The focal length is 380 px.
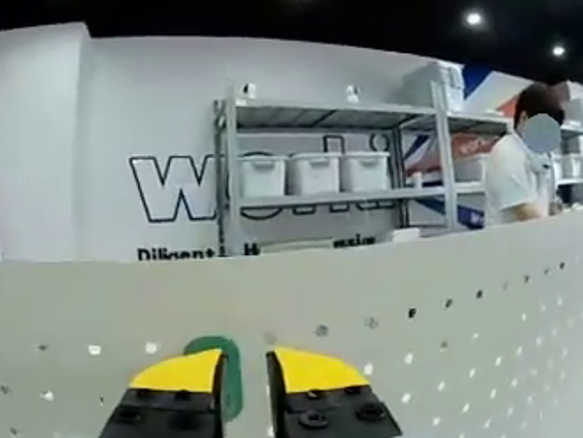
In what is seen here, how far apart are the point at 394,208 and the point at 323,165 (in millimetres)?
1059

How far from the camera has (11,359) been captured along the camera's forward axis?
0.13 metres

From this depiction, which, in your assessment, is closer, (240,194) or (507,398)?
(507,398)

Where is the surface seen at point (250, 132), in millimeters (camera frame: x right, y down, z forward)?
(-290, -624, 2638)

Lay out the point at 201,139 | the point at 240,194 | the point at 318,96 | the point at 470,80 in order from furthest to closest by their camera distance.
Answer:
1. the point at 470,80
2. the point at 318,96
3. the point at 201,139
4. the point at 240,194

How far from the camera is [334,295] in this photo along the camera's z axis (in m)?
0.17

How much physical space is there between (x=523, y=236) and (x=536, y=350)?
9.2cm

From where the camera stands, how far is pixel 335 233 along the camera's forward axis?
2827mm

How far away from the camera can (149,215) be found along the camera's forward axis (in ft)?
8.03

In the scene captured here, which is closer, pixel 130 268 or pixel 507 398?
pixel 130 268

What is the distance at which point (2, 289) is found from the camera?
0.423 feet

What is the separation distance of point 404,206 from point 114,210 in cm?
224.8

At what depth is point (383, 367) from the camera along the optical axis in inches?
7.24

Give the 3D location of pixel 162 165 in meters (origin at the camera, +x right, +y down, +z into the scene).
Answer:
(-0.897, -0.363, 2.478)

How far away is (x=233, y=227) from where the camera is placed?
7.041ft

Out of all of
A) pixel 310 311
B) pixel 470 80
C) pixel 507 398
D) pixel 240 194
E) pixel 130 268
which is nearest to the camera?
pixel 130 268

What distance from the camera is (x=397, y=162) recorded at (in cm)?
304.2

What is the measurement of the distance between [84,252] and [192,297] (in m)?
2.45

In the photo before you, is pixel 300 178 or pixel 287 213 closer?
pixel 300 178

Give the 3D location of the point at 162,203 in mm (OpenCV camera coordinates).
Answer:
(-889, -101, 2476)

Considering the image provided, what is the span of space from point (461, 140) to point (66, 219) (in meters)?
3.27

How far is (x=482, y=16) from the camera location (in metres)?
3.03

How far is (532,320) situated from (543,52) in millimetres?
5113
